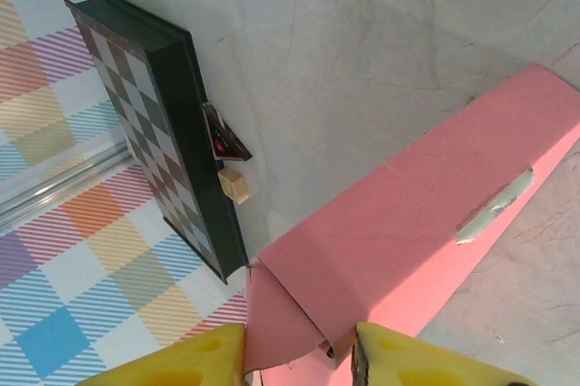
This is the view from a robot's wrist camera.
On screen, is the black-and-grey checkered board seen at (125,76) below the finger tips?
No.
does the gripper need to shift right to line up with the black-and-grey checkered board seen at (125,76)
No.
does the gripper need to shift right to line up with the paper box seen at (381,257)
Yes.
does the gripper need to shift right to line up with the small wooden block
No.
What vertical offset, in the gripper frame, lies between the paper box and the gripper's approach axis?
Up 0.5 in.
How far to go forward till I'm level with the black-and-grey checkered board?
~13.5 in.
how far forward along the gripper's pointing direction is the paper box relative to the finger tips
~0.7 in.
